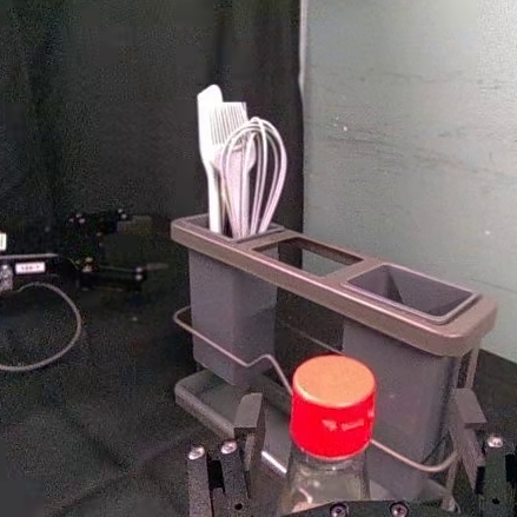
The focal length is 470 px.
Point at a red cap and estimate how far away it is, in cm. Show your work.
Location: (332, 386)
Opposite edges: (331, 457), (335, 356)
Apparent size = √((335 − 331)² + (457 − 356)²) = 101 px
Physical size ≈ 3.4 cm
Distance from the camera = focal length × physical size / apparent size = 470 × 3.4 / 101 = 15.8 cm
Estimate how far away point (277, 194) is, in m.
0.335
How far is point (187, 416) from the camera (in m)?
0.381
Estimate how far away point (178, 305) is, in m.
0.562
